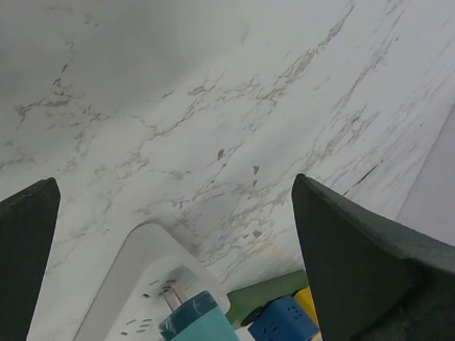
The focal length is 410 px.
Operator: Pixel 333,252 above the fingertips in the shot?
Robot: no
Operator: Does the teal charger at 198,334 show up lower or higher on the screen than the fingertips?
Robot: lower
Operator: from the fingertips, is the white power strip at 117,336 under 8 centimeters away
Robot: no
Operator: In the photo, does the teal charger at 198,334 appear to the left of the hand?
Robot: no
